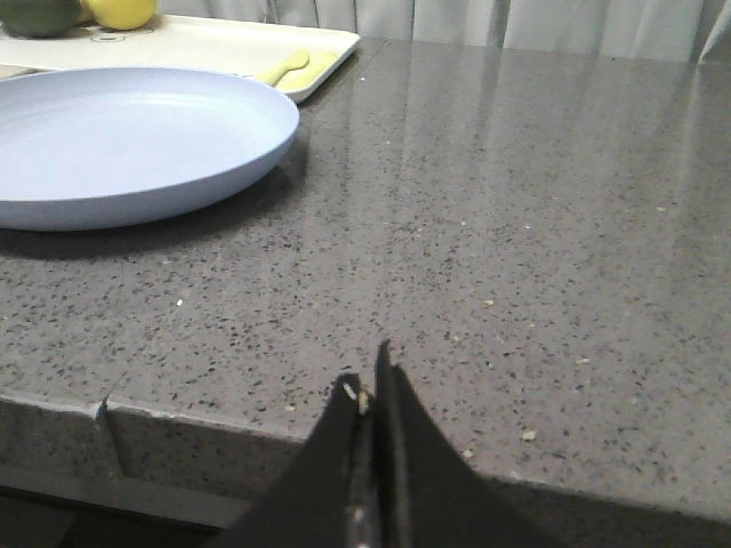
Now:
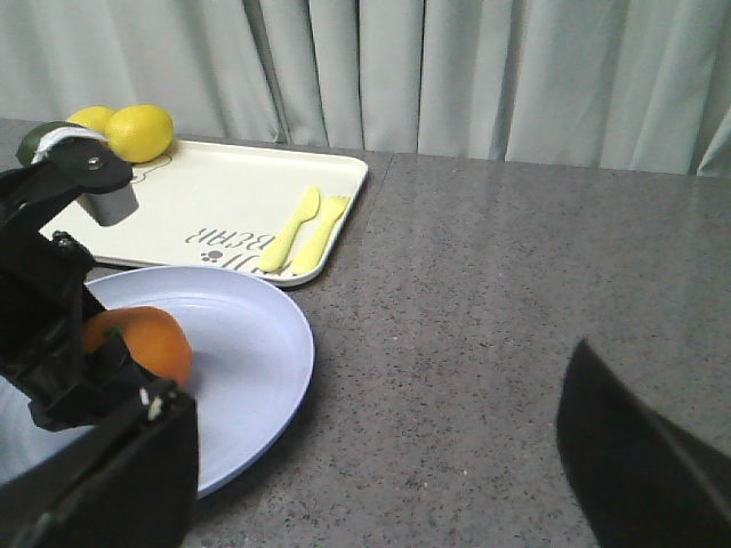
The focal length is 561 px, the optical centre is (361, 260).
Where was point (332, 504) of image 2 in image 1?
[313, 241]
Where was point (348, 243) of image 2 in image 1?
[338, 87]
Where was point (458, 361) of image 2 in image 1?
[453, 161]
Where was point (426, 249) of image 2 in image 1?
[420, 94]
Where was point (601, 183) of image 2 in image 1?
[601, 66]
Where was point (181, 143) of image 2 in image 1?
[163, 17]
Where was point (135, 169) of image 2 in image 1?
[114, 33]
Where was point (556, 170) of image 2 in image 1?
[555, 56]
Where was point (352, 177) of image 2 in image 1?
[343, 47]
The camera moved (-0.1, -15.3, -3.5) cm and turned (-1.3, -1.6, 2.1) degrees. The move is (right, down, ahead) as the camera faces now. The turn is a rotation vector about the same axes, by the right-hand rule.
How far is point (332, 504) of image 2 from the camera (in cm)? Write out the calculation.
In image 1: (313, 241)
Lens distortion: small
Corrected for the turn = (313, 241) rotated by (1.3, 1.6, -2.1) degrees = (328, 230)
Shift in y = 230 − 504 = -274 px
Pixels from centre = 230 − 260 = -30 px
Depth = (focal length × move down − pixels from centre × move ahead) ÷ shift = (561 × (-15.3) − (-30) × (-3.5)) ÷ (-274) = (-8583.3 − 105) ÷ (-274) = -8688.3 ÷ (-274) = 31.7 cm
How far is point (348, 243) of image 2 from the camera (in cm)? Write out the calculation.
In image 1: (338, 87)
Lens distortion: small
Corrected for the turn = (338, 87) rotated by (1.3, 1.6, -2.1) degrees = (347, 74)
Shift in y = 74 − 243 = -169 px
Pixels from centre = 74 − 260 = -186 px
Depth = (focal length × move down − pixels from centre × move ahead) ÷ shift = (561 × (-15.3) − (-186) × (-3.5)) ÷ (-169) = (-8583.3 − 651) ÷ (-169) = -9234.3 ÷ (-169) = 54.6 cm
